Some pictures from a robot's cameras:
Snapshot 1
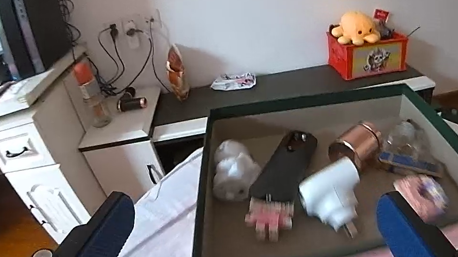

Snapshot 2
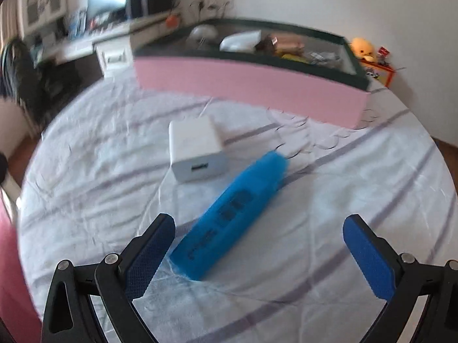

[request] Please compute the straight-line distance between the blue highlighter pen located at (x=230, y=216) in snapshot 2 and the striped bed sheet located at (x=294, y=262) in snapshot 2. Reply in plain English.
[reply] The vector from the blue highlighter pen located at (x=230, y=216) in snapshot 2 to the striped bed sheet located at (x=294, y=262) in snapshot 2 has a length of 5cm.
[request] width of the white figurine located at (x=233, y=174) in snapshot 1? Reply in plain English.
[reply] The physical width of the white figurine located at (x=233, y=174) in snapshot 1 comes out to 5cm.
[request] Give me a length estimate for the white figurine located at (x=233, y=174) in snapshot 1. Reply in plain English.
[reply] The overall length of the white figurine located at (x=233, y=174) in snapshot 1 works out to 7cm.
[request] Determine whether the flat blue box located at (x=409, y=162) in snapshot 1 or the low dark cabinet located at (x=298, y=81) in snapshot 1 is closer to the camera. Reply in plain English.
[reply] Looking at the flat blue box located at (x=409, y=162) in snapshot 1 and the low dark cabinet located at (x=298, y=81) in snapshot 1, what sits nearer the lens is the flat blue box.
